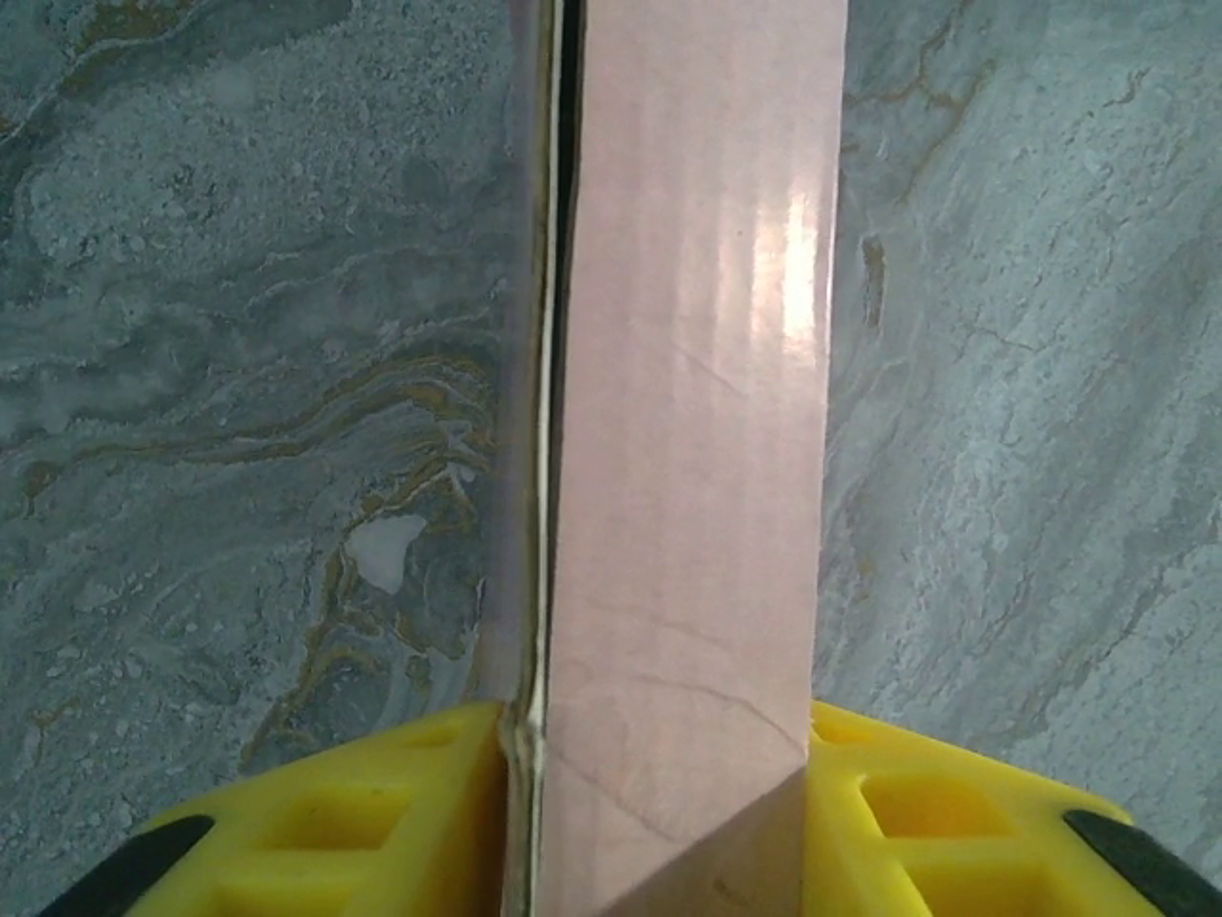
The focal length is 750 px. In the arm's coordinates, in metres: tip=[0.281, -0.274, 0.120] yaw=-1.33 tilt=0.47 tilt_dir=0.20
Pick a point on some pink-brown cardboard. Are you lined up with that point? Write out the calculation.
Pink-brown cardboard: pixel (711, 96)
Going straight down, the gripper lands at: (630, 741)
Error right in the picture ≈ 0.008 m
Error up in the picture ≈ 0.069 m
Picture right, in the arm's axes = (cos(yaw), sin(yaw)) = (cos(-1.33), sin(-1.33)) = (0.238, -0.971)
Picture up, in the arm's axes = (-sin(yaw), cos(yaw)) = (0.971, 0.238)
Move = error right · picture right + error up · picture up = 0.008 · (0.238, -0.971) + 0.069 · (0.971, 0.238) = (0.069, 0.009) m
Target = tip + move = (0.281, -0.274) + (0.069, 0.009) = (0.350, -0.265) m
Distance to move = √(0.069² + 0.009²) = 0.070 m
Lined up (within 0.02 m)? 0.070 ≥ 0.02, so no
